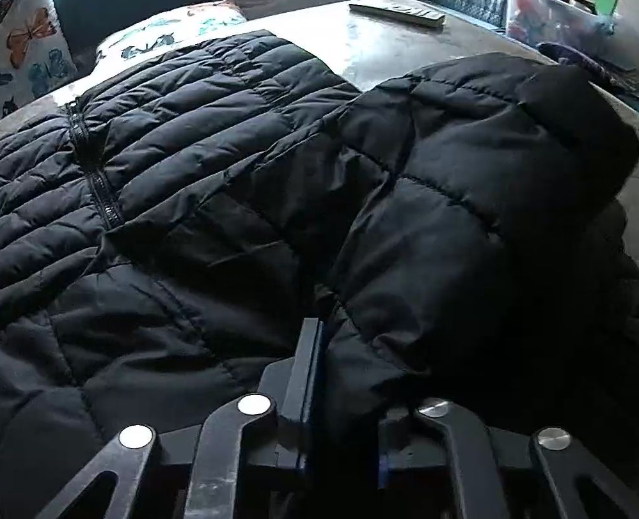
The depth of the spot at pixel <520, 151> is 11.1 cm.
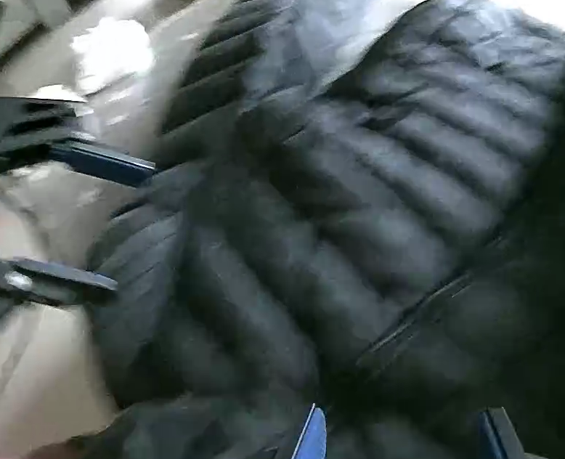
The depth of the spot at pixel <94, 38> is 57.3 cm.
